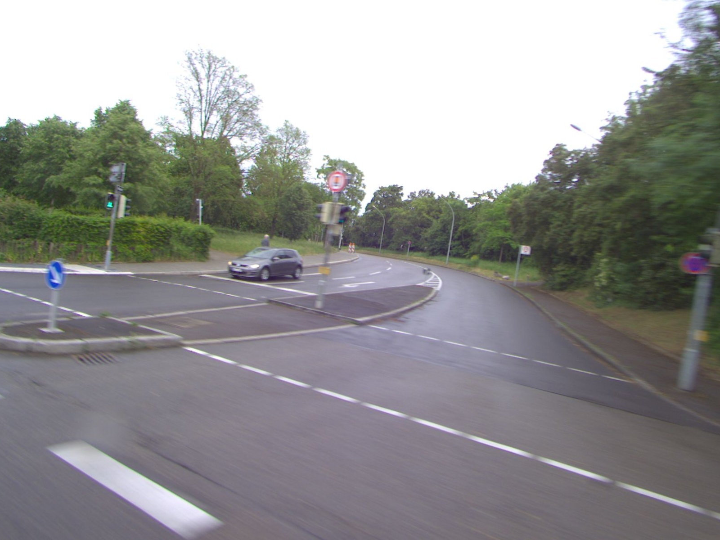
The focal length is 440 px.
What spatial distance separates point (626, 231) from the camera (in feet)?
68.5

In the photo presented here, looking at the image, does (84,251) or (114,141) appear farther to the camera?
(114,141)

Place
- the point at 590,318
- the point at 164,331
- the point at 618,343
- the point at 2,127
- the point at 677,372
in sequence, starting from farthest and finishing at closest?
the point at 2,127 > the point at 590,318 > the point at 618,343 > the point at 677,372 > the point at 164,331

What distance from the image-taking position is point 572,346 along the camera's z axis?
12734 mm

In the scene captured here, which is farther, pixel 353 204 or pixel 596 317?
pixel 353 204

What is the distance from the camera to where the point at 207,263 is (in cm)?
2325

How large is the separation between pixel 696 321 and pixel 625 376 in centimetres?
747

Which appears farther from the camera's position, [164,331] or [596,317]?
[596,317]

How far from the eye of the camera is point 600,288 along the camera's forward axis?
2223 cm

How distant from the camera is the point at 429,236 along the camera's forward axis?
220 ft

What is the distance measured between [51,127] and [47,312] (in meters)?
24.5

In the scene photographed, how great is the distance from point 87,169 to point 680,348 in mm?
25316

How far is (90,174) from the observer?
2185cm

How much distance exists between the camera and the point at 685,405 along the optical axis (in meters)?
7.67

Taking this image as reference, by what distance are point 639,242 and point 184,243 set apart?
76.7 feet

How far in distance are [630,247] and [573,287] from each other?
29.1 ft

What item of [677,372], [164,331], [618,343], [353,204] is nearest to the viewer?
[164,331]

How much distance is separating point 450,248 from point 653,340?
167ft

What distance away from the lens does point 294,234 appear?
126 feet

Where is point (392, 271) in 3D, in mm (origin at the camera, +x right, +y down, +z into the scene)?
(2571, 88, 35496)

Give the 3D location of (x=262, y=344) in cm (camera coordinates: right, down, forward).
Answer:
(-182, 132, 825)

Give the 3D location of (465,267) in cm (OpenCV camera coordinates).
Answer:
(1272, -31, 5341)

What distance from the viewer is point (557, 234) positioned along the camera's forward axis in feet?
92.4
